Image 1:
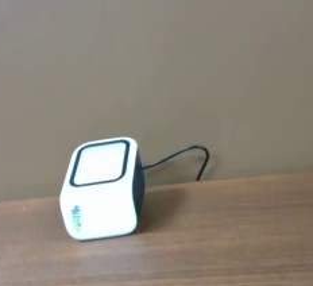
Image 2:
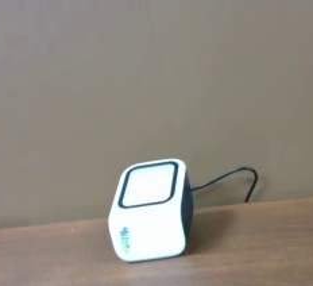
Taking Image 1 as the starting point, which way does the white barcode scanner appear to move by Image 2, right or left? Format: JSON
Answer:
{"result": "right"}
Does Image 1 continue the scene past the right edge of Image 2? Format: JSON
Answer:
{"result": "yes"}
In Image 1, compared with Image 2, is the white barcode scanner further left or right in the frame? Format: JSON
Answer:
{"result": "left"}
